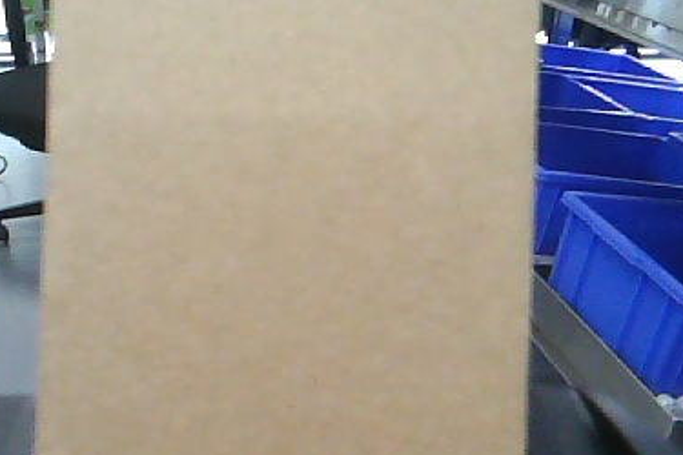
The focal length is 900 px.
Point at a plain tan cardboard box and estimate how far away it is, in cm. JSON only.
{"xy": [286, 215], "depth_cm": 8.3}
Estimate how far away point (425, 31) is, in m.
0.08
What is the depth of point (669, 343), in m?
1.25
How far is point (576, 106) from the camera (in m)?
2.21
